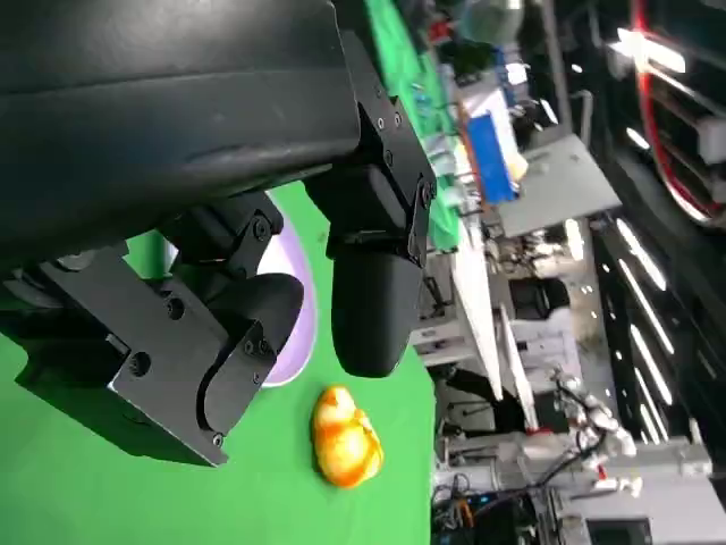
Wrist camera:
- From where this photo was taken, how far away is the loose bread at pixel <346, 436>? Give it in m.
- Roughly 0.44 metres
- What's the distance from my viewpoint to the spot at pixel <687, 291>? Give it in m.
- Roughly 4.62 metres
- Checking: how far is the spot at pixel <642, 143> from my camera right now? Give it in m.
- Roughly 5.36 metres
